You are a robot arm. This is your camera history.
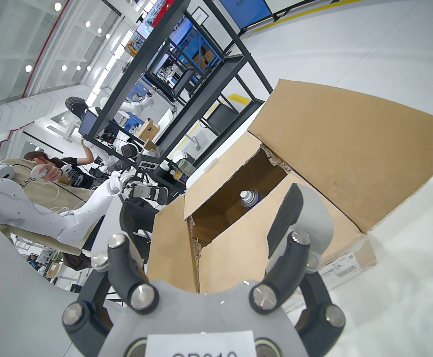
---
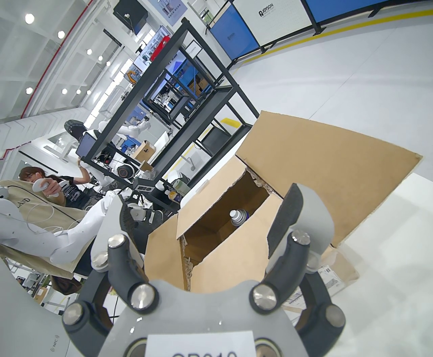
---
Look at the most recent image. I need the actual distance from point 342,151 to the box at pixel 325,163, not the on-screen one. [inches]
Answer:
~0.9 inches.
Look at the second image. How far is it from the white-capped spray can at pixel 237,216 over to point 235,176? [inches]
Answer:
~3.3 inches.
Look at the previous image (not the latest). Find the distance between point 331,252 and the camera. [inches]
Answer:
~6.3 inches.
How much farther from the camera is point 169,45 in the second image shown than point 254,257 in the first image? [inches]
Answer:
17.2 inches.
